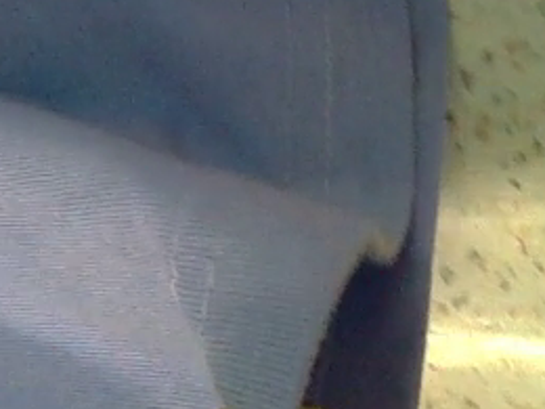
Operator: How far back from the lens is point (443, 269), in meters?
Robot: 0.145 m
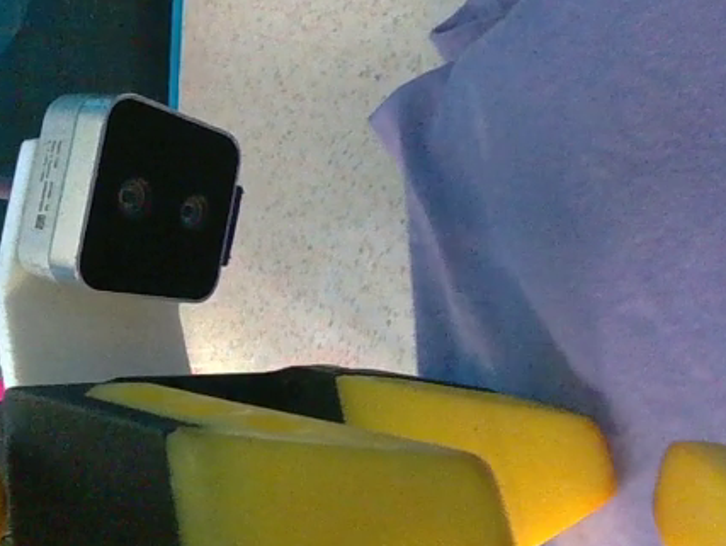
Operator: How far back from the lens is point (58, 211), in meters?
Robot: 0.130 m
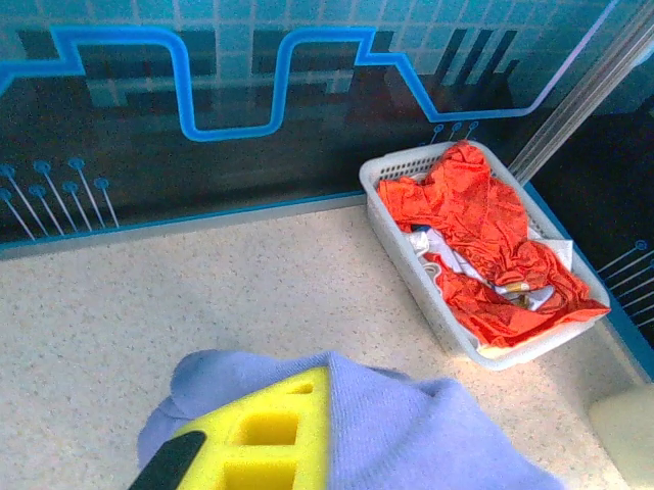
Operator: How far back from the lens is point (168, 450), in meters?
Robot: 0.059 m
